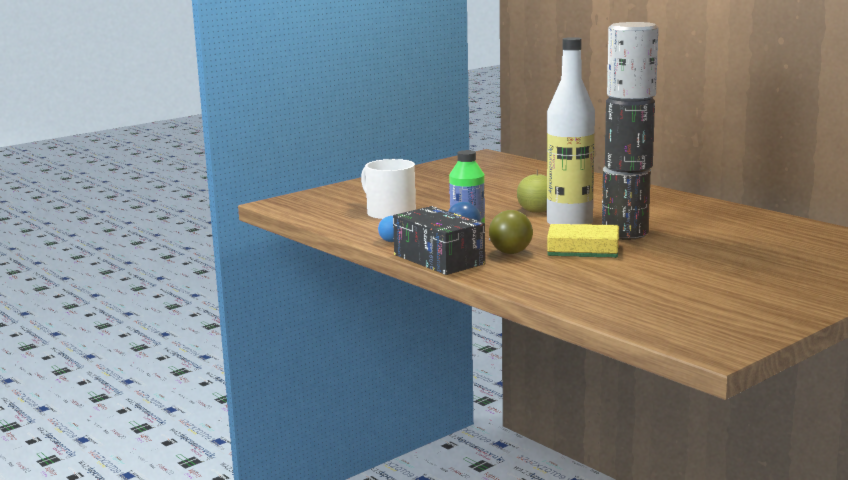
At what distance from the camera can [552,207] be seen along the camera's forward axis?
6.021 ft

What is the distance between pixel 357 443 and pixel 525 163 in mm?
708

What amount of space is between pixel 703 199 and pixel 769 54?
0.270 m

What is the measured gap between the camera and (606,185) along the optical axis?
174.7 centimetres

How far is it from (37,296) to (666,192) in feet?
7.609

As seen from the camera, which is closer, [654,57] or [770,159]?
[654,57]

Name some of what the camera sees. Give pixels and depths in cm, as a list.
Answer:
- bottle (570, 144): 178.7 cm

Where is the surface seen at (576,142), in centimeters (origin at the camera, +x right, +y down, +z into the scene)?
(24.3, -15.6, 178.6)

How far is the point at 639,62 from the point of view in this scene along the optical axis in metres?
1.667

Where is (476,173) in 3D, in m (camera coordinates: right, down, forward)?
(0.085, -0.108, 1.812)

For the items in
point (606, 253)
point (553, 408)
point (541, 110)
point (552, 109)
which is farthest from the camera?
point (553, 408)

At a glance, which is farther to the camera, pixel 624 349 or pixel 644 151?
pixel 644 151

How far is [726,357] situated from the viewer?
1.312m

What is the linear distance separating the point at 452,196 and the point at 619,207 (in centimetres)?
27.3

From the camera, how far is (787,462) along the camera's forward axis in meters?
2.041

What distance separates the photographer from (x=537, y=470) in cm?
243.6

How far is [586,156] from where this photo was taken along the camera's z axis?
179.9 cm

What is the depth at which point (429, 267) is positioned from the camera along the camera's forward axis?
5.402 feet
